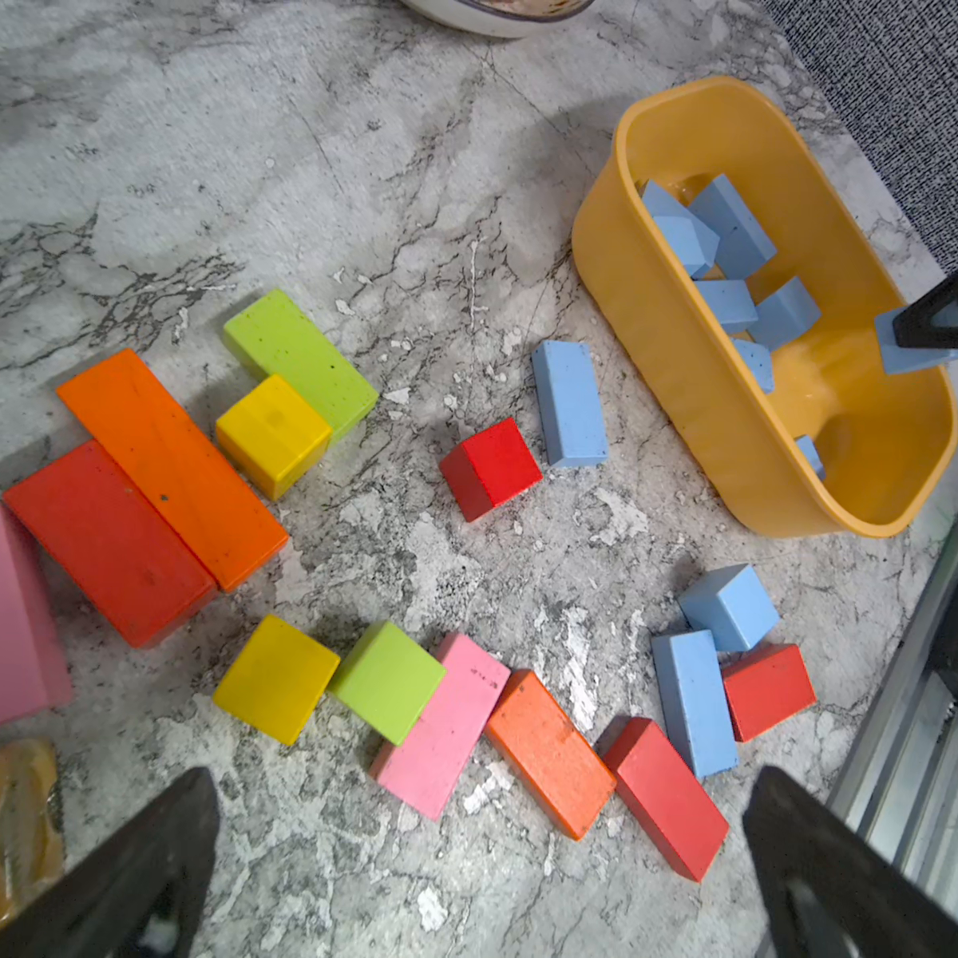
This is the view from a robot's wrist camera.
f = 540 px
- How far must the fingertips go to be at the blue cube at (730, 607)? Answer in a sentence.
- The fingertips are 20.1 centimeters from the blue cube at (730, 607).
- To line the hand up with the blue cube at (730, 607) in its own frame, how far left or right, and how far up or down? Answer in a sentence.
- Aligning the claw with the blue cube at (730, 607) in the end effector's frame takes 12.2 centimeters to the right and 7.4 centimeters down.
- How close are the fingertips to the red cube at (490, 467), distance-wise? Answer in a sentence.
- The gap is 14.0 centimeters.
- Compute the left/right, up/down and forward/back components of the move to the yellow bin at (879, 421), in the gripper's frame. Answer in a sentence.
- The fingertips will meet the yellow bin at (879, 421) after a gripper-frame move of 26.0 centimeters to the right, 3.1 centimeters down and 26.1 centimeters forward.
